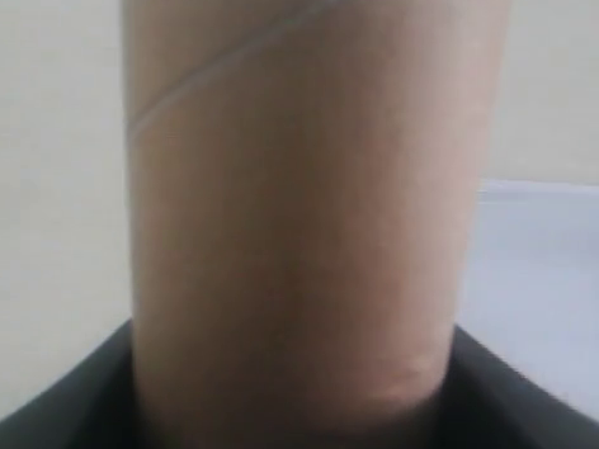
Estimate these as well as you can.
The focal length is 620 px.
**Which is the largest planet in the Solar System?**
Jupiter

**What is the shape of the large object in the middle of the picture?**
A cylinder

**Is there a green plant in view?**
No, there is no green plant in view.

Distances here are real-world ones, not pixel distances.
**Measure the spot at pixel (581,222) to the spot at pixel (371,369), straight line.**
Close to 371 mm.

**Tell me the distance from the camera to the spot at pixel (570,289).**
I'd estimate 402 mm.

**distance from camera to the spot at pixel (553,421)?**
It's roughly 84 mm from the lens.

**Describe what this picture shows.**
A blurry close-up of a brown cardboard tube with a diagonal seam, in front of a pale background, with dark gripper parts at the bottom corners.

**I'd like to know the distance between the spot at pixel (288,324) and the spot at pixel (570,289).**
Roughly 365 mm in a straight line.

